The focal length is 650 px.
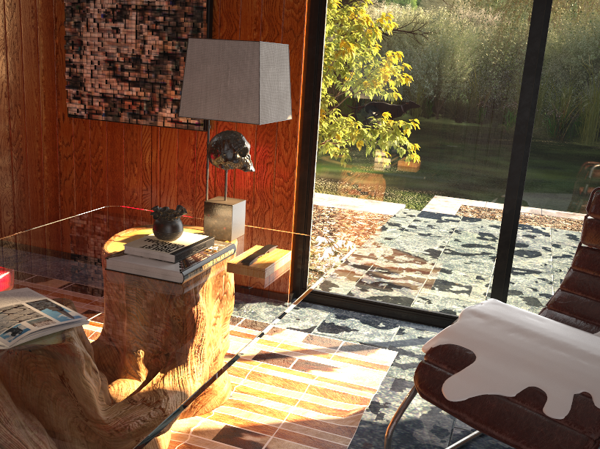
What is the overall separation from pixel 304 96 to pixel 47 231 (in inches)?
60.2

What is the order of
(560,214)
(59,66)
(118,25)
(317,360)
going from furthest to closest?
(59,66) > (118,25) > (560,214) > (317,360)

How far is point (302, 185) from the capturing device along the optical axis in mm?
3512

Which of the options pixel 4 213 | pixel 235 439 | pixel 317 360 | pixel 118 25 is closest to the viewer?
pixel 235 439

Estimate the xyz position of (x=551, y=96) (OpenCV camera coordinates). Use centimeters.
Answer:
(118, -60, 306)

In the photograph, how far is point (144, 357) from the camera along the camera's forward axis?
4.86ft

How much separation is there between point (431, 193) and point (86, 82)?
2.03m

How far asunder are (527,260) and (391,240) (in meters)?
0.68

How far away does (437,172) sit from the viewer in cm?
327

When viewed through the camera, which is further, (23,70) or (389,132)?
(23,70)

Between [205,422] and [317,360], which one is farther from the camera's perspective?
[317,360]

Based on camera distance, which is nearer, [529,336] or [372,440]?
[529,336]

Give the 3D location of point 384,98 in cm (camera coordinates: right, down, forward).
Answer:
(43, -63, 328)

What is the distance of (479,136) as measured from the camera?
3.16 metres

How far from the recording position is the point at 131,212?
280cm

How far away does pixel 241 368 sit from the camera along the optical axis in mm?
2792

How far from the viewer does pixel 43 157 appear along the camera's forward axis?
3.99m

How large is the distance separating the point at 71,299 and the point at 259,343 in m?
1.41

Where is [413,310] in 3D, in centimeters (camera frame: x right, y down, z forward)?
(60, 46, 346)

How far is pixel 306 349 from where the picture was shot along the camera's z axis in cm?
306

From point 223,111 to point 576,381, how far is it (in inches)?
55.1

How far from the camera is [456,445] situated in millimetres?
2319

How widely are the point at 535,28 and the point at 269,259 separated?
1748 millimetres
